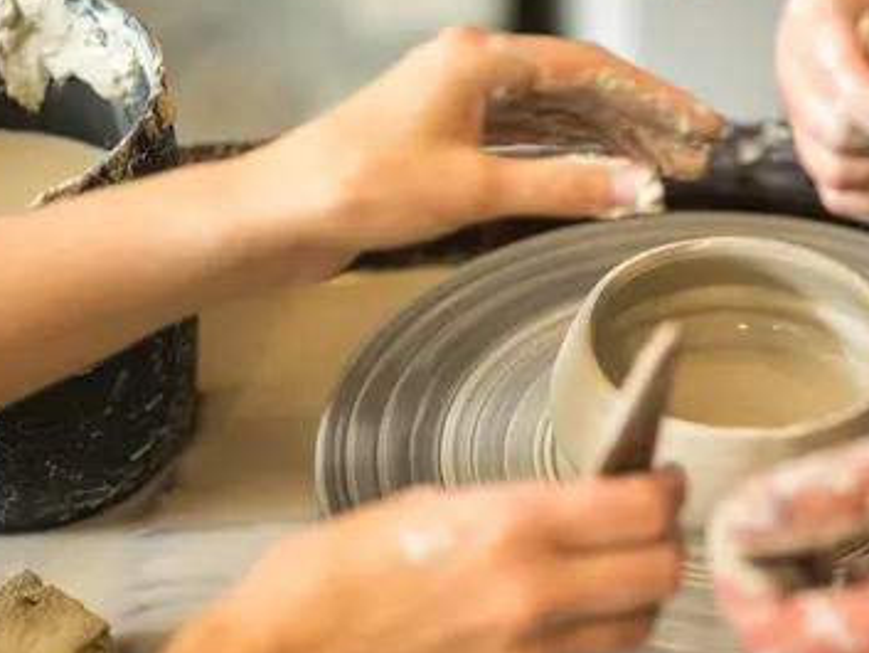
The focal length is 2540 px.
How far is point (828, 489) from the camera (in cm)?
73.0
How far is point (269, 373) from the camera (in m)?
1.06
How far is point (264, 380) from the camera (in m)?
1.06
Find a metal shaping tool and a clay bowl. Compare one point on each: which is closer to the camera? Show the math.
Metal shaping tool: pixel (641, 407), depth ≈ 76.4 cm
Clay bowl: pixel (734, 360), depth ≈ 97.8 cm
Comparison: 76.4 < 97.8
Closer: metal shaping tool
